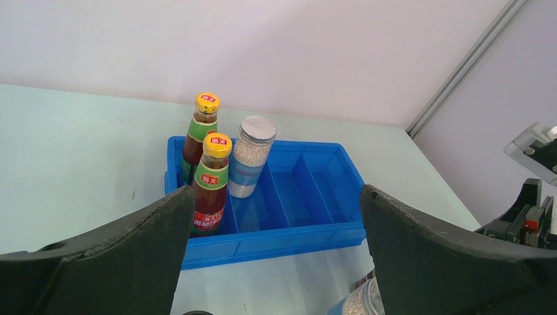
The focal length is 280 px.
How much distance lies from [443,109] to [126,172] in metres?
0.878

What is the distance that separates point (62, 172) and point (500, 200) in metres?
0.951

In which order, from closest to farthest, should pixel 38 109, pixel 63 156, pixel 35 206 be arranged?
pixel 35 206, pixel 63 156, pixel 38 109

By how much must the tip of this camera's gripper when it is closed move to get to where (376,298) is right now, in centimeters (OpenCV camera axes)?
(10.5, 13.2, 15.1)

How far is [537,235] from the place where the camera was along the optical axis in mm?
191

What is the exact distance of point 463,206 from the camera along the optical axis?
0.734 m

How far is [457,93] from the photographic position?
0.826 meters

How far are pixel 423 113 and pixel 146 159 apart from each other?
82.4 centimetres

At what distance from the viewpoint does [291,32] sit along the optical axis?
0.617 metres

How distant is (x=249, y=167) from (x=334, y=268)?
226mm

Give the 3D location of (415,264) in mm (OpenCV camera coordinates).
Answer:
(43, 34, 90)

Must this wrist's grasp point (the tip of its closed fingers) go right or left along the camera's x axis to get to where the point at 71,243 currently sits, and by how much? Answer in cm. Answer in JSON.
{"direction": "left", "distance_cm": 5.5}

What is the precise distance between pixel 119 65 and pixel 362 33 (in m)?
0.544

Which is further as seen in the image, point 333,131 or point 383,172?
point 333,131

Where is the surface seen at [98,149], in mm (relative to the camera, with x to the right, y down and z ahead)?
(-324, -15, 499)

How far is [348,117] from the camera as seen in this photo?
854 mm

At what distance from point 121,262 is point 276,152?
47.7 centimetres

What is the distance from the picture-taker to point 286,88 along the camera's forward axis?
72.1 cm

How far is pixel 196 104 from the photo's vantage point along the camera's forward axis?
0.378m

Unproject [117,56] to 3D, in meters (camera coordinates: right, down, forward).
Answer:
(-0.328, -0.205, 0.564)

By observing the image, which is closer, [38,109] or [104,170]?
[104,170]

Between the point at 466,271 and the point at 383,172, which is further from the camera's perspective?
the point at 383,172

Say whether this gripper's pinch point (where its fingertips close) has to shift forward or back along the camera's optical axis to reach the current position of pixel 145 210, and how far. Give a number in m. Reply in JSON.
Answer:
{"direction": "back", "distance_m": 0.045}

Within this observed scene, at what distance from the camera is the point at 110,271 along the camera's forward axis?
7.4 centimetres

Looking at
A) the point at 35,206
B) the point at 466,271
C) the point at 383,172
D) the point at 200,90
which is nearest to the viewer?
the point at 466,271

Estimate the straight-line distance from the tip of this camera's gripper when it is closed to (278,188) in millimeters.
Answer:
420

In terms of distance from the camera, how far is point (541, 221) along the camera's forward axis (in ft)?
0.646
